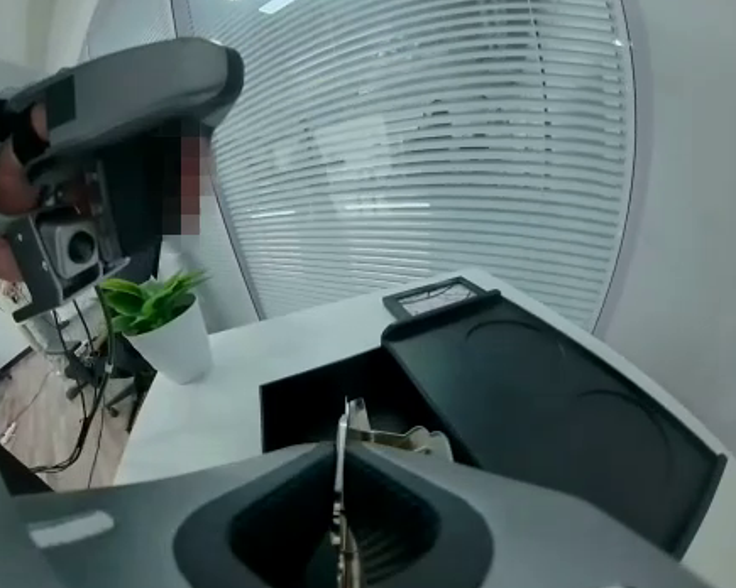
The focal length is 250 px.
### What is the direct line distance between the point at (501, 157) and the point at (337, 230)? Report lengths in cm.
47 cm

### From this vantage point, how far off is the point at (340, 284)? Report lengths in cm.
87 cm

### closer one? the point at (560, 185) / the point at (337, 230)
the point at (560, 185)

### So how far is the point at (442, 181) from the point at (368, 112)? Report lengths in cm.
24 cm

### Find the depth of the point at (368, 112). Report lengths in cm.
54 cm

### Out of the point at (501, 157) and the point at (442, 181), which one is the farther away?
the point at (442, 181)

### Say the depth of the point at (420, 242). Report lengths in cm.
66 cm

